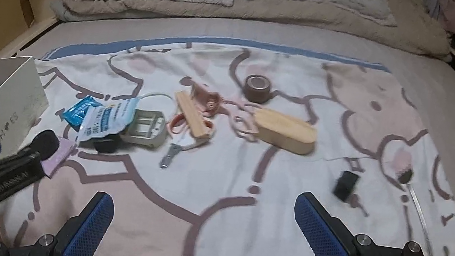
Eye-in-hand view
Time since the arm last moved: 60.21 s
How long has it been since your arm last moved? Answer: 60.21 s
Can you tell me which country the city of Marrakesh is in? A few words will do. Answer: It's in Morocco
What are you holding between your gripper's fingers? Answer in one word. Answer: Nothing
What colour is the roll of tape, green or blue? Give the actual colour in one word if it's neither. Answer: Brown
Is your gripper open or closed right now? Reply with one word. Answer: Open
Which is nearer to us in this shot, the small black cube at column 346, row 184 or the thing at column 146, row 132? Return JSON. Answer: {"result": "small black cube"}
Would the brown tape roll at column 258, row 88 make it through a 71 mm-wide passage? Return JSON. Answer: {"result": true}
